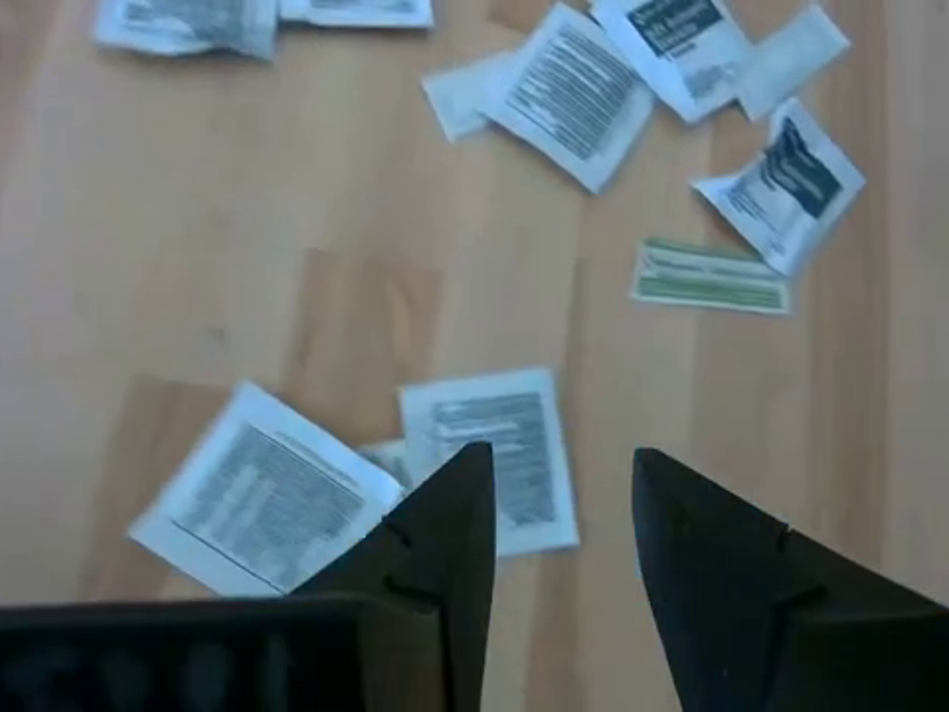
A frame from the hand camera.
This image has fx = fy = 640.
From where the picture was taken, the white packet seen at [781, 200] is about 23 cm away.
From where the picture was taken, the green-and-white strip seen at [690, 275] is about 23 cm away.
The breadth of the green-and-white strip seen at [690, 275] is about 2 cm.
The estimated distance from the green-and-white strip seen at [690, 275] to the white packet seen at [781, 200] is 5 cm.
